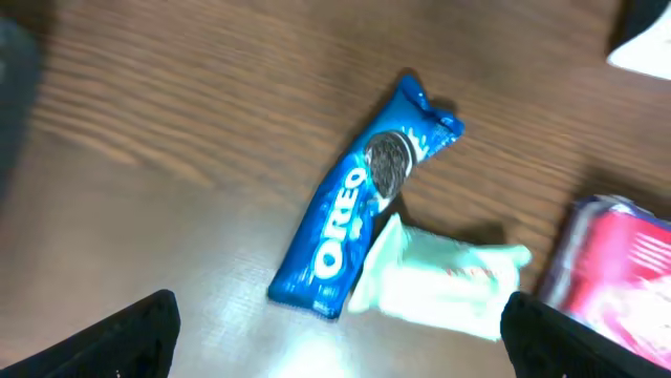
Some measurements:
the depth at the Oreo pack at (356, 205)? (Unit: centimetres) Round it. 25 centimetres, roughly.
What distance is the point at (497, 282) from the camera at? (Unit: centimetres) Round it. It's 24 centimetres away.
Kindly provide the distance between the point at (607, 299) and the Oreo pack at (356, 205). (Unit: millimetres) Around 177 millimetres.
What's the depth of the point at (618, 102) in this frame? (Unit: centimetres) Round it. It's roughly 27 centimetres from the lens.
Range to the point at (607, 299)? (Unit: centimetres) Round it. It's roughly 22 centimetres from the lens.
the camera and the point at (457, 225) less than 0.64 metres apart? Yes.
